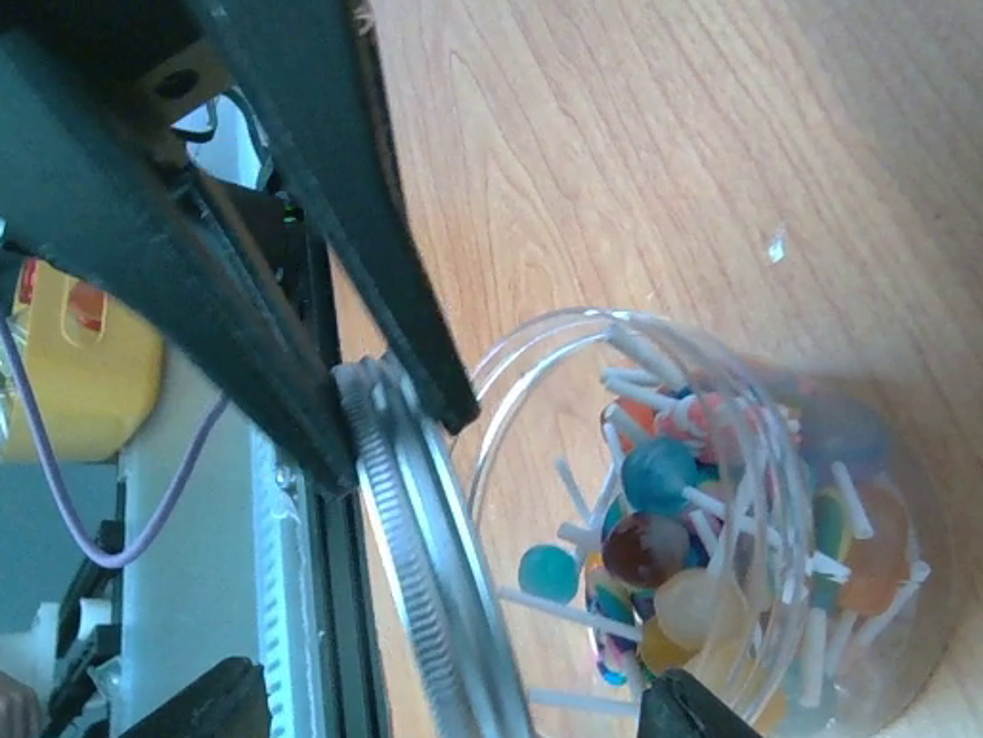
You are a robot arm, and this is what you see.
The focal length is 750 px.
<question>Compared with the right side of the image, does the left side show less or more of the jar?</question>
<answer>Less</answer>
<question>Were the wrist camera rolled upside down about its lens axis, would the metal lid show up to the left or right of the jar?</question>
<answer>Right</answer>
